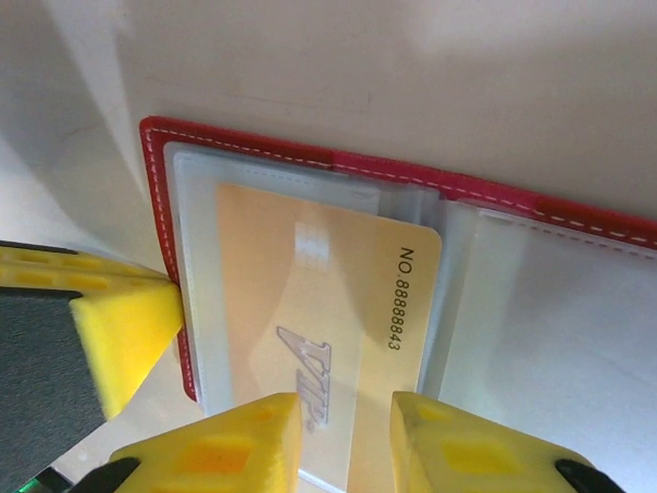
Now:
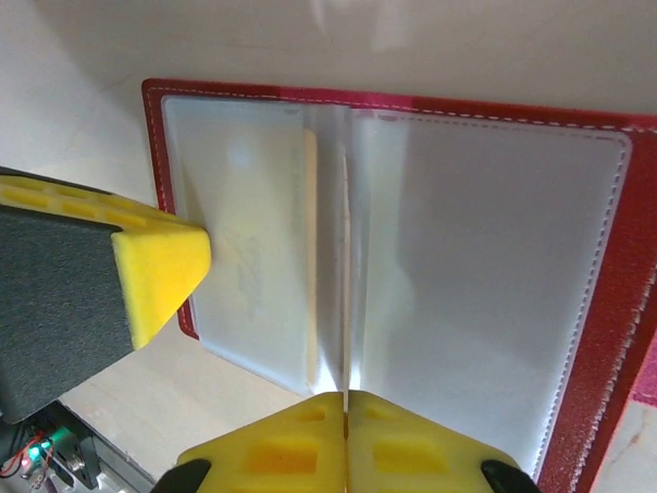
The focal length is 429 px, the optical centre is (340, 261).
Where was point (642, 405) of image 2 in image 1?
out of view
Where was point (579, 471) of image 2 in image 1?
out of view
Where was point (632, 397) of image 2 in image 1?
out of view
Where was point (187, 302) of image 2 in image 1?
[196, 369]
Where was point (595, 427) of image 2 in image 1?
out of view
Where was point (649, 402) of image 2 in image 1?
out of view
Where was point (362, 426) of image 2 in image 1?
on the gripper
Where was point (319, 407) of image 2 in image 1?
on the gripper
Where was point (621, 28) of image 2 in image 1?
out of view
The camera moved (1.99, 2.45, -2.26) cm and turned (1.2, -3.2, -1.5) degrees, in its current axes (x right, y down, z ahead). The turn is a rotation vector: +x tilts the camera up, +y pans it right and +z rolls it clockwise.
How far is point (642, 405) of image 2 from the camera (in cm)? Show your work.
Same point in image 1: out of view, so can't triangulate
Depth ≈ 9.8 cm
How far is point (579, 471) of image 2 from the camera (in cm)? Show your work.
Same point in image 1: out of view, so can't triangulate
Depth ≈ 11.0 cm
